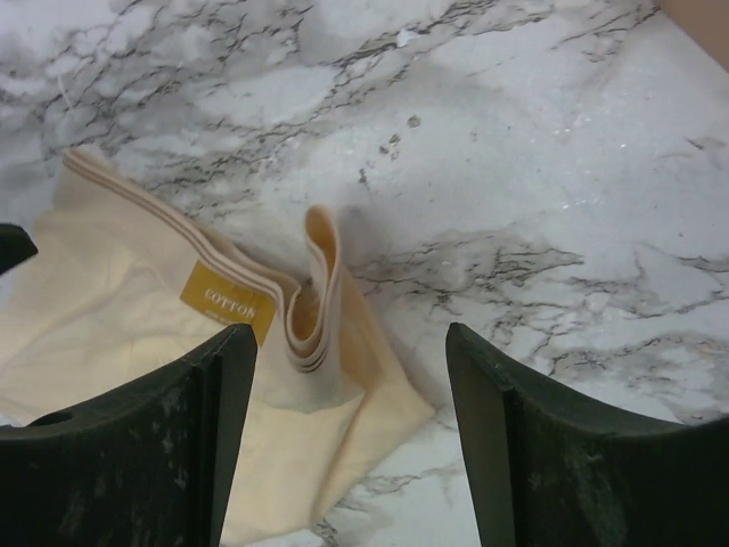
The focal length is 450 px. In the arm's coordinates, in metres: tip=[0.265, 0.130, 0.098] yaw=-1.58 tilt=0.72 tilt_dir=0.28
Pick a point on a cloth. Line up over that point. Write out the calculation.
Cloth: pixel (130, 284)
Going straight down, the gripper lands at: (398, 284)
Gap right in the picture ≈ -0.164 m
Gap up in the picture ≈ -0.004 m
Picture right, in the arm's axes = (cos(yaw), sin(yaw)) = (cos(-1.58), sin(-1.58)) = (-0.009, -1.000)
Picture up, in the arm's axes = (-sin(yaw), cos(yaw)) = (1.000, -0.009)
Move = gap right × picture right + gap up × picture up = -0.164 × (-0.009, -1.000) + (-0.004) × (1.000, -0.009) = (-0.003, 0.164) m
New position = tip + move = (0.265, 0.130) + (-0.003, 0.164) = (0.262, 0.294) m
Length of the move = √((-0.003)² + 0.164²) = 0.164 m
Lined up already (within 0.02 m)? 0.164 ≥ 0.02, so no
